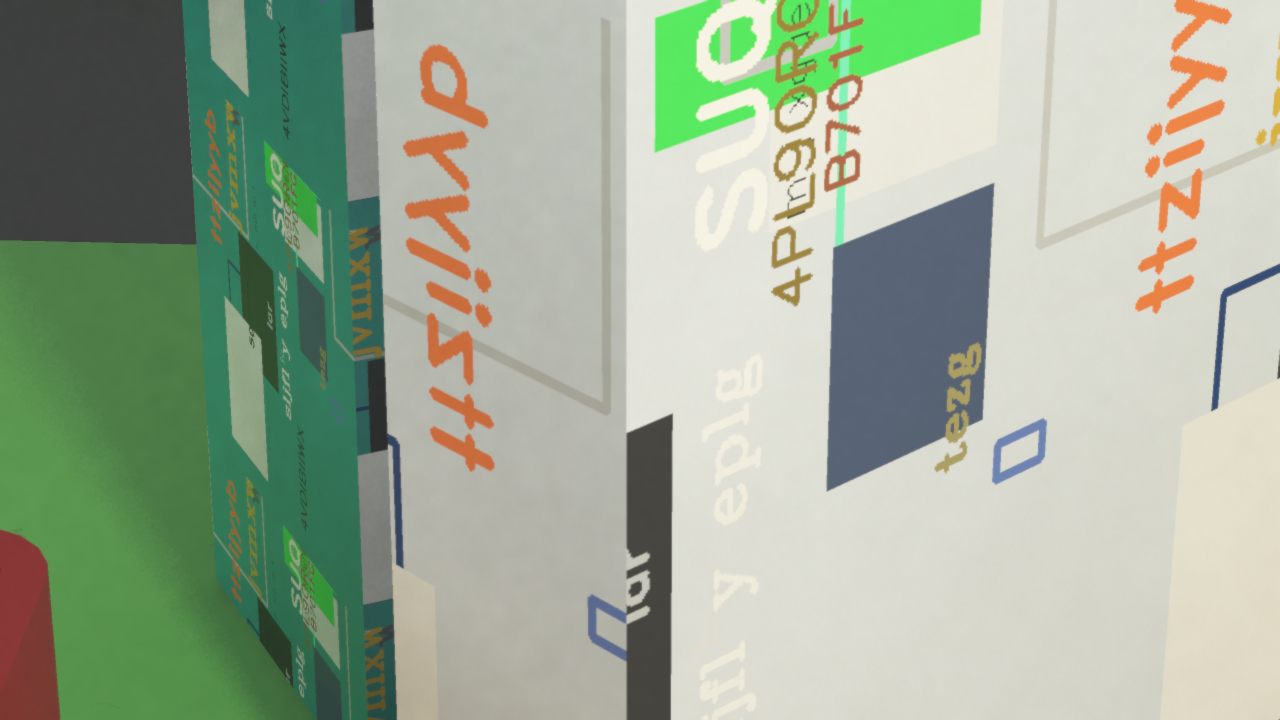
> In this picture, how far from the camera is point (580, 73)? Answer in mm. Digits only.
484
> Give me the depth of point (1159, 321). Answer in mm. Digits only.
581
> Could you estimate how far point (576, 583) is from the camera? Answer in mm. Digits only.
520
> Depth to point (927, 483), please. Answer in mm. Digits only.
552
> Work out how far point (1058, 277) is from the camera's viewpoint. Answer in mm. Digits only.
558
> Point (395, 274) to point (576, 583), how far? Answer in mm. Digits only.
53
